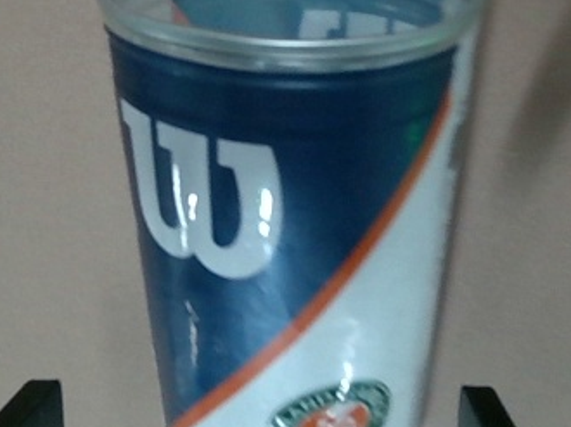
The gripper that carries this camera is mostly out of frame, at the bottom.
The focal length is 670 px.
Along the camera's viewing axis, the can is 104 millimeters out.
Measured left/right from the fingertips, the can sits 9 millimeters to the right.
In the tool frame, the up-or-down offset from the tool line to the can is 83 millimeters up.
